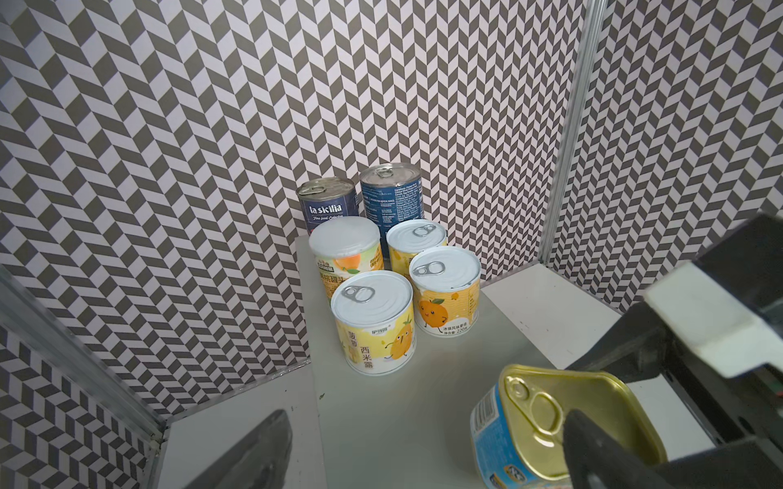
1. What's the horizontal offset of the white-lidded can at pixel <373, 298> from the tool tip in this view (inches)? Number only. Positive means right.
-1.7
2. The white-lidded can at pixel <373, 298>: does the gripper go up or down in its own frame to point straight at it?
down
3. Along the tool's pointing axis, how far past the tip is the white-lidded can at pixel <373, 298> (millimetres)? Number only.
155
